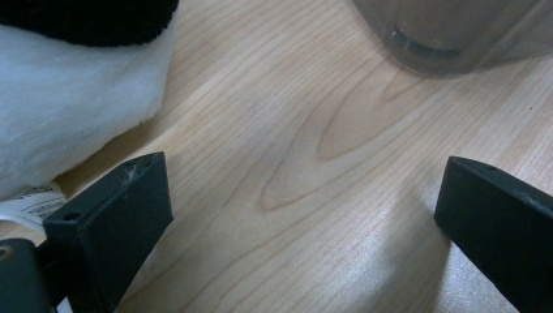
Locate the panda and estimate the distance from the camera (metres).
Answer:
(59, 111), 0.063 metres

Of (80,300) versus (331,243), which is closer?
(80,300)

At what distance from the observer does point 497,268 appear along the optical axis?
6.8cm

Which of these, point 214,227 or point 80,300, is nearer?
point 80,300

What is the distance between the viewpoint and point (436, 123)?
0.113 metres

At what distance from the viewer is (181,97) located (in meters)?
0.117

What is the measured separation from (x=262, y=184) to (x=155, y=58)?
0.052 m

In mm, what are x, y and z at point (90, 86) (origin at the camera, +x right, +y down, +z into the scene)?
(-43, -16, 65)

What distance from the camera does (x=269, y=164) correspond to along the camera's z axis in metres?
0.104

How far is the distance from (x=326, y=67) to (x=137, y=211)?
95 millimetres

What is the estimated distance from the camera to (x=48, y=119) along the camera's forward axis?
6.2cm

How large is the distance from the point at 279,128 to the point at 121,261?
0.226 ft

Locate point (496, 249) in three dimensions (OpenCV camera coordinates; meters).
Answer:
(0.053, 0.022, 0.068)

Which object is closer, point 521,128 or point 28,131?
point 28,131

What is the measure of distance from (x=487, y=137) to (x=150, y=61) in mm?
123

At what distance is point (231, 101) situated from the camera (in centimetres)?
11.6

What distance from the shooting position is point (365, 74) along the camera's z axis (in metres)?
0.122

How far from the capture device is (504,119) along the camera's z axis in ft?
0.373
